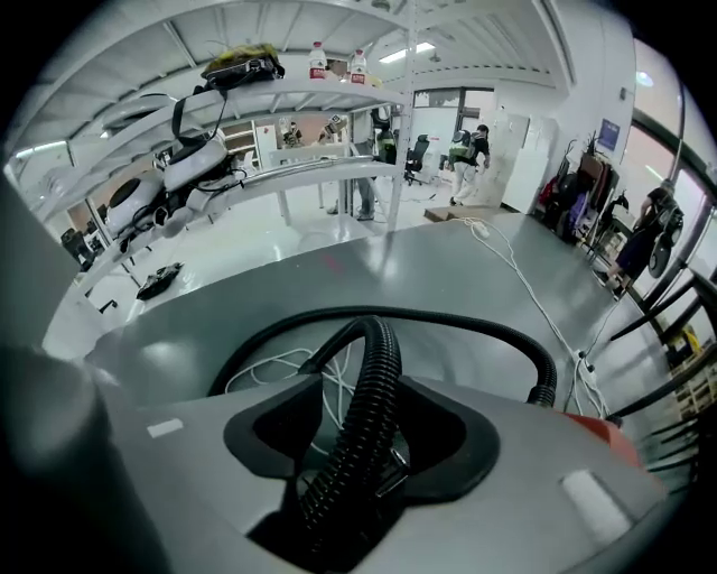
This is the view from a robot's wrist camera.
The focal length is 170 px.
depth of the glossy grey floor @ [448, 269]: 30.2 inches
distance the glossy grey floor @ [448, 269] to the surface at [257, 192]: 35.7 inches
the surface at [380, 167] / the surface at [381, 301] distance: 26.4 inches
camera-to-surface at [257, 192] distance: 21.6 inches
d(the surface at [365, 193], the surface at [259, 146]): 166.4 inches
estimated depth of the surface at [380, 167]: 29.2 inches
larger camera distance the surface at [365, 193] or the surface at [381, 301]: the surface at [365, 193]
